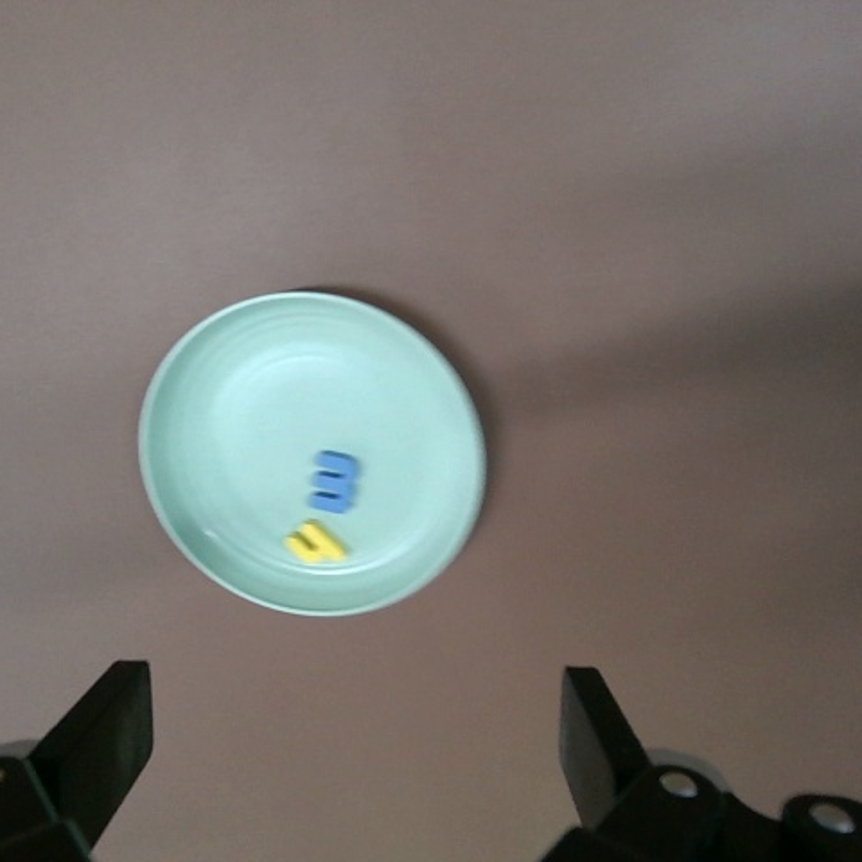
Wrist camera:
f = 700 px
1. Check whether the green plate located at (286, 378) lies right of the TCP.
No.
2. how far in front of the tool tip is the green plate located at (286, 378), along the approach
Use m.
0.249 meters.
